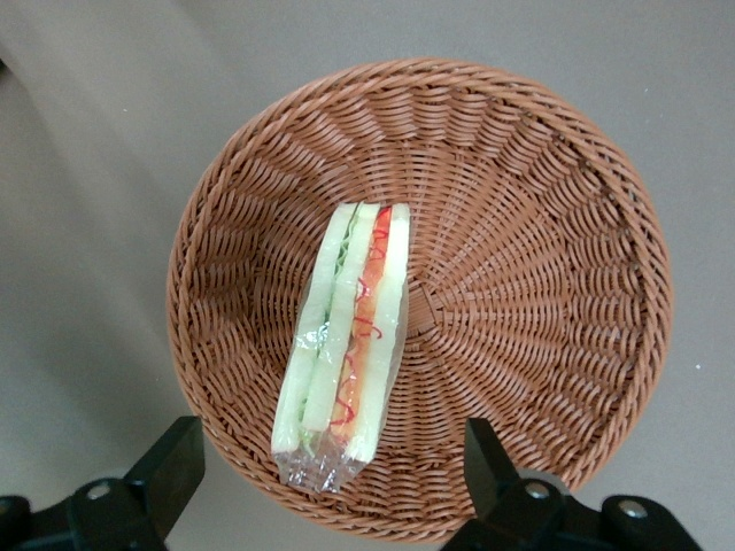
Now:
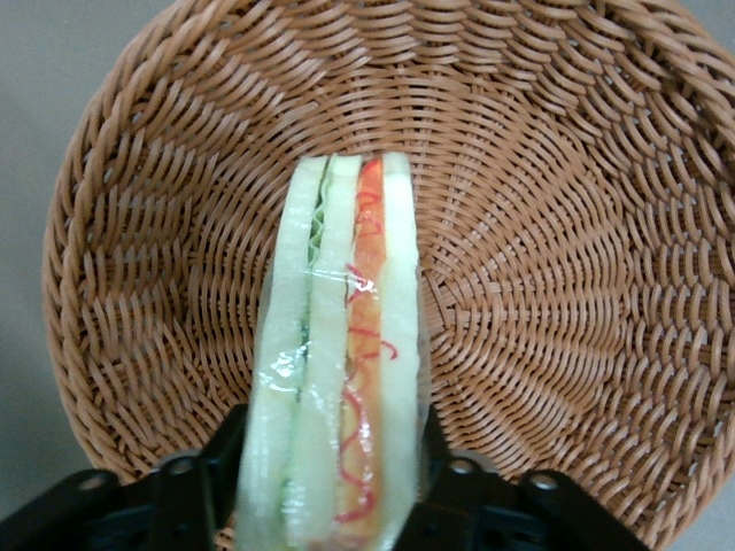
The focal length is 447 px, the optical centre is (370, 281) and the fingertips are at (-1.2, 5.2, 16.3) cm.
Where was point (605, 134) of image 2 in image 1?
[549, 190]
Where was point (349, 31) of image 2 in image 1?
[371, 122]
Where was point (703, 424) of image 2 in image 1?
[615, 394]
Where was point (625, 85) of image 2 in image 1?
[556, 161]
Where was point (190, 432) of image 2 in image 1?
[253, 394]
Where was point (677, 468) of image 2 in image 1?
[596, 426]
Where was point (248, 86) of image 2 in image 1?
[302, 157]
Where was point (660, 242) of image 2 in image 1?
[590, 266]
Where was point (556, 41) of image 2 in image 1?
[509, 131]
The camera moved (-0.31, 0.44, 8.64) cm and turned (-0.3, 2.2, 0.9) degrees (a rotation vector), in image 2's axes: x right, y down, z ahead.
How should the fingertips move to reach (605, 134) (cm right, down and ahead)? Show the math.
In image 1: (549, 190)
Lens distortion: small
Without the rotation = (549, 190) rotated by (0.3, -2.2, -0.9) degrees = (528, 186)
Disparity in x = 528 − 605 = -77 px
Pixels from centre = 528 − 370 = 158 px
Depth = (focal length × move right − pixels from centre × move ahead) / disparity = (447 × (-0.31) − 158 × 8.64) / (-77) = (-138.57 − 1365.12) / (-77) = -1503.69 / (-77) = 19.5 cm
Right of the camera = (x − centre x) × depth / focal length = (605 − 370) × 19.5 / 447 = 10.3 cm
Down from the camera = (y − centre y) × depth / focal length = (134 − 281) × 19.5 / 447 = -6.4 cm
Offset = (right, down, depth) − fingertips = (10.3, -6.4, 19.5) − (-1.2, 5.2, 16.3) = (11.5, -11.6, 3.2) cm
Between the fingers? no
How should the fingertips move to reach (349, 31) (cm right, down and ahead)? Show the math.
In image 1: (371, 122)
Lens distortion: small
Without the rotation = (371, 122) rotated by (0.3, -2.2, -0.9) degrees = (351, 119)
Disparity in y = 119 − 31 = 88 px
Pixels from centre = 119 − 281 = -162 px
Depth = (focal length × move down − pixels from centre × move ahead) / disparity = (447 × 0.44 − (-162) × 8.64) / 88 = (196.68 − (-1399.68)) / 88 = 1596.36 / 88 = 18.1 cm
Right of the camera = (x − centre x) × depth / focal length = (349 − 370) × 18.1 / 447 = -0.9 cm
Down from the camera = (y − centre y) × depth / focal length = (31 − 281) × 18.1 / 447 = -10.1 cm
Offset = (right, down, depth) − fingertips = (-0.9, -10.1, 18.1) − (-1.2, 5.2, 16.3) = (0.3, -15.3, 1.8) cm
Between the fingers? no
